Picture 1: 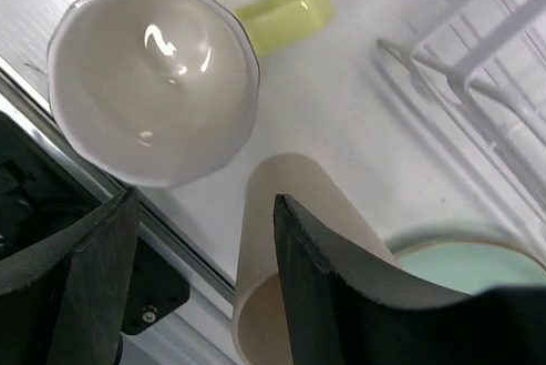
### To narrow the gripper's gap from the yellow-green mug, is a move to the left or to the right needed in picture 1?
left

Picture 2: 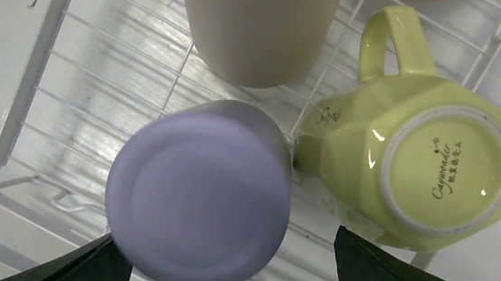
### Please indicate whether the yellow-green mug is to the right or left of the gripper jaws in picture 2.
right

